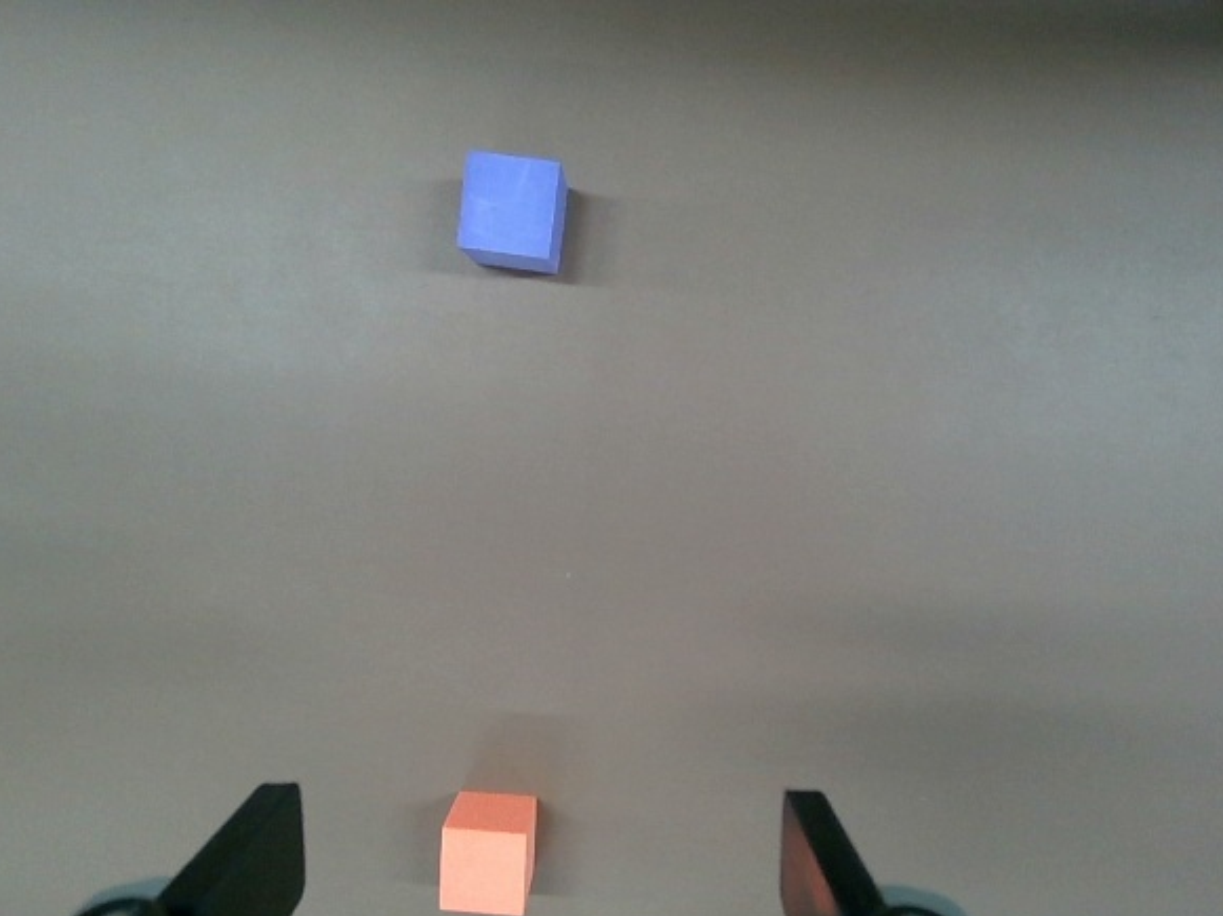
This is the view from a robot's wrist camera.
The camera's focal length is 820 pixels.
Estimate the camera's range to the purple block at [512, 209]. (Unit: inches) Around 19.9 in
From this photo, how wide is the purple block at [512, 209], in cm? Around 6.6 cm
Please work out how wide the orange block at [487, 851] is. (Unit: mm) Around 66 mm
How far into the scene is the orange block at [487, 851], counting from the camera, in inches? Around 22.3 in
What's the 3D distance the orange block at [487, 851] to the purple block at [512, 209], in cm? Around 43.1 cm
